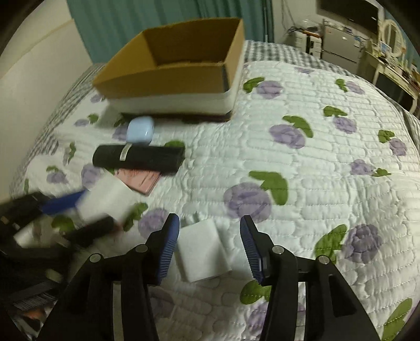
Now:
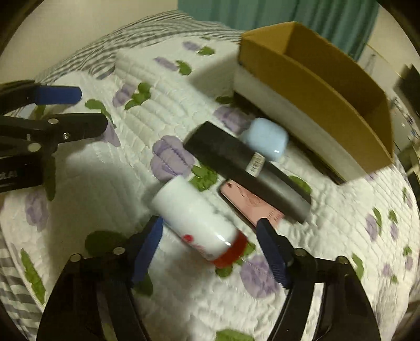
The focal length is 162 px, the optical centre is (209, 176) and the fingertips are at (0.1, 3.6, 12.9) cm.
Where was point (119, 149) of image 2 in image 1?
[68, 184]
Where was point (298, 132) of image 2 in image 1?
[159, 109]
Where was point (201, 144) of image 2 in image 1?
[98, 159]
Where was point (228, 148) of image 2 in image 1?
[109, 153]
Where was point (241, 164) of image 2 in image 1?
[118, 157]
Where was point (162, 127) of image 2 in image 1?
[83, 162]
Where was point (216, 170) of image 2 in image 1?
[113, 167]
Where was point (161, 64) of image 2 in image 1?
[79, 124]
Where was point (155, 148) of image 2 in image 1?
[82, 174]
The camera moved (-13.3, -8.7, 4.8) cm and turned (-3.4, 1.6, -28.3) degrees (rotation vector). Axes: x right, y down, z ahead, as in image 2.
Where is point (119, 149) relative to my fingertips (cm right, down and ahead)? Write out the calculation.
Match in image 1: (68, 184)
Lens distortion: too large to triangulate
Depth by eye ≈ 13.5 cm
Right of the camera ≈ -8.6 cm
Down from the camera ≈ -2.6 cm
From the fingertips = (right, down, depth) − fingertips = (-8.6, -2.6, 13.5) − (0.1, 3.6, 12.9) = (-8.7, -6.2, 0.6) cm
Between the fingers? no
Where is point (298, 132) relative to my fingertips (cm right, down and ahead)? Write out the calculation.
Match in image 1: (159, 109)
Lens distortion: too large to triangulate
Depth by eye ≈ 16.9 cm
Right of the camera ≈ 10.7 cm
Down from the camera ≈ -5.3 cm
From the fingertips = (right, down, depth) − fingertips = (10.7, -5.3, 16.9) − (0.1, 3.6, 12.9) = (10.6, -8.9, 4.0) cm
Between the fingers? no
